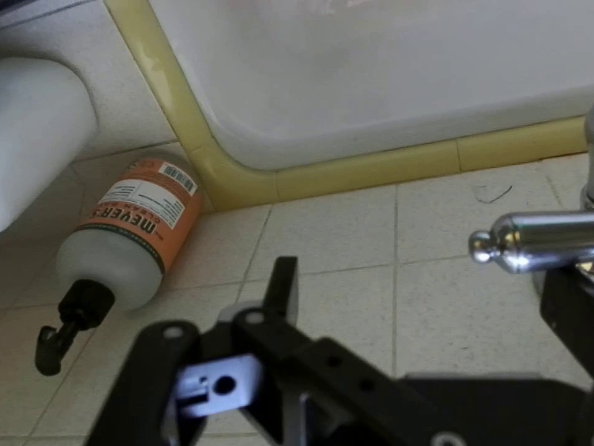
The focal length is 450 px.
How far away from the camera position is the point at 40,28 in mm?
331

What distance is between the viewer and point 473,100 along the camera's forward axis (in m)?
0.34

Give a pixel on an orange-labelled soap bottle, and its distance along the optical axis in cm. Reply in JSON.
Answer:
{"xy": [137, 208], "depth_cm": 32.4}

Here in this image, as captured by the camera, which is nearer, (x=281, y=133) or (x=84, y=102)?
(x=84, y=102)

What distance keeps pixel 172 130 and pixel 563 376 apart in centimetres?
31.4

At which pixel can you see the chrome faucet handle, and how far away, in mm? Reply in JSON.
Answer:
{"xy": [576, 241], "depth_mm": 124}

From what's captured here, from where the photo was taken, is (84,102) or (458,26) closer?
(84,102)

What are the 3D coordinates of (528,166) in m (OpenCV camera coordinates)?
(0.172, -0.042, 0.327)

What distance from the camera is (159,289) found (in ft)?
1.16

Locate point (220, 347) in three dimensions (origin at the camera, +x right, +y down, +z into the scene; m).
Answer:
(-0.019, 0.031, 0.113)

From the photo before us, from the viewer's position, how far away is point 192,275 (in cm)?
35.3

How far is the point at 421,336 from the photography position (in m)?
0.24

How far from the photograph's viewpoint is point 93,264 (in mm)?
299

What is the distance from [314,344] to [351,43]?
0.40m

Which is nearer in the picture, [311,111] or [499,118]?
[499,118]

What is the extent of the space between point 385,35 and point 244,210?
8.34 inches

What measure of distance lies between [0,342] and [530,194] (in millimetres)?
407

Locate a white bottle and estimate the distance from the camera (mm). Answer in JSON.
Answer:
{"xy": [7, 145], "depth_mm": 284}

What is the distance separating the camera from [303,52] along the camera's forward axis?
0.45m

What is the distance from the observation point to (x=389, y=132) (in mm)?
366
